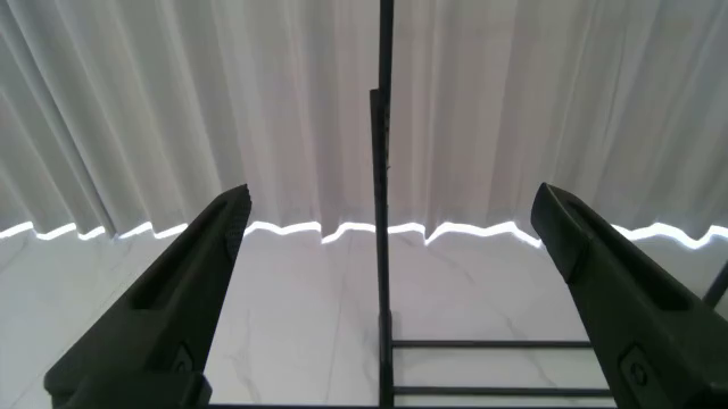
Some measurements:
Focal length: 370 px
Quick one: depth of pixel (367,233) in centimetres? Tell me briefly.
About 151.9 cm from the camera.
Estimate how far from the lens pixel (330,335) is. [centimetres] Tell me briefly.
Roughly 111.4 cm.
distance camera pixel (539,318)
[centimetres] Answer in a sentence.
It's 113.7 cm away.
